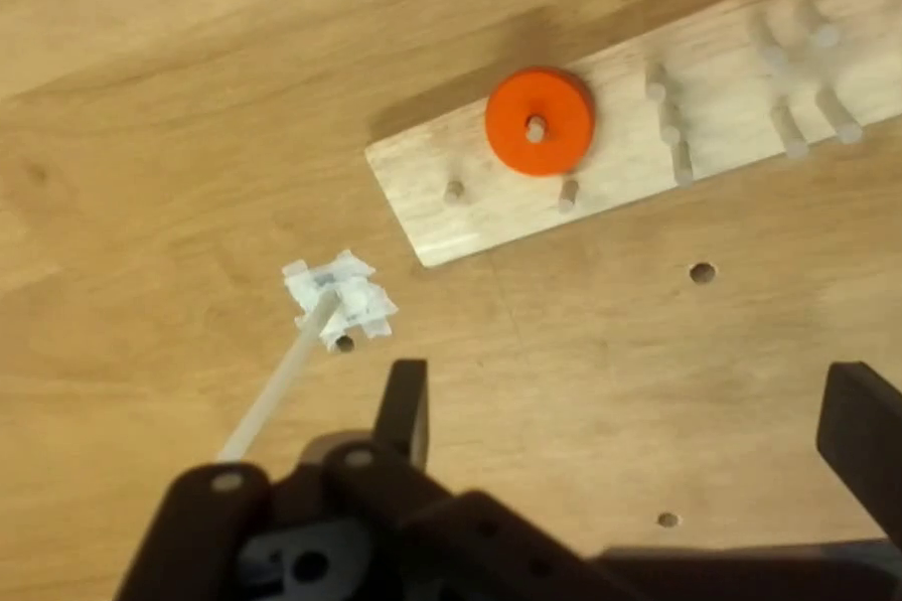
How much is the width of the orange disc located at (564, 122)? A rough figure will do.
About 4 cm.

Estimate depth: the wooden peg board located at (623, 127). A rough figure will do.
About 26 cm from the camera.

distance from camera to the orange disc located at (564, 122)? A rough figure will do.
Depth: 24 cm.

